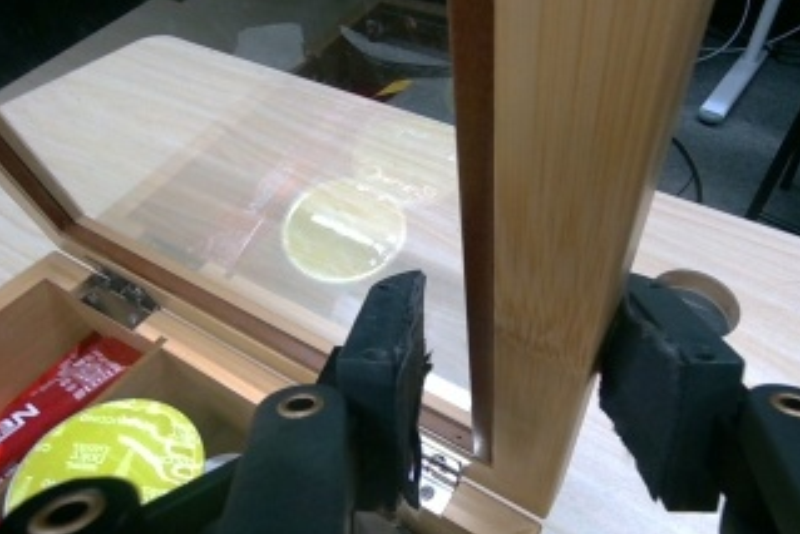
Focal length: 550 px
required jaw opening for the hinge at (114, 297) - 1.5 cm.
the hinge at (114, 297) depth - 21.5 cm.
